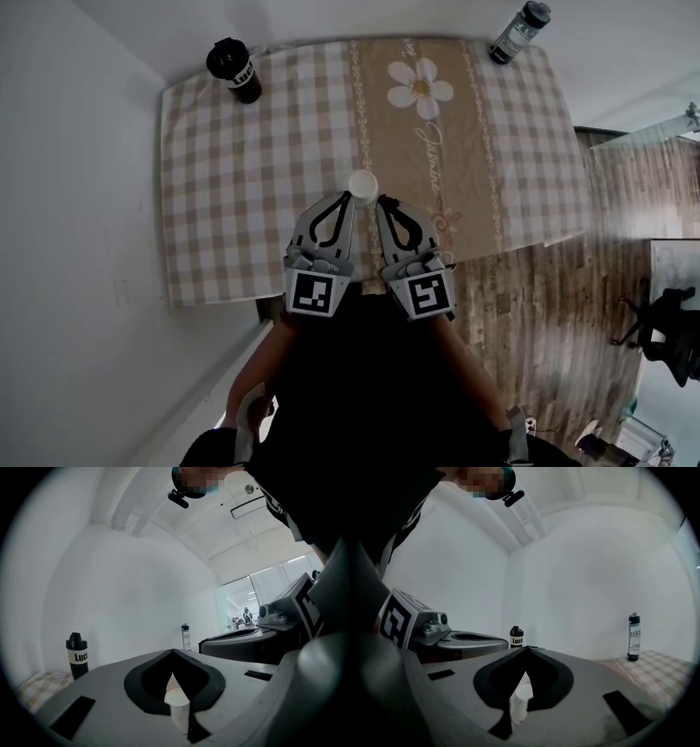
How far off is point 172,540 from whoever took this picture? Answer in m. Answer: 1.07
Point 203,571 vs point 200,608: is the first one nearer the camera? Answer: No
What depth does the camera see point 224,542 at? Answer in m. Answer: 1.67
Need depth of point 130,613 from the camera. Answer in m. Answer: 0.49
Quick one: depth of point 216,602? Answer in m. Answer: 1.59
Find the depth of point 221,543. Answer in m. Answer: 1.72
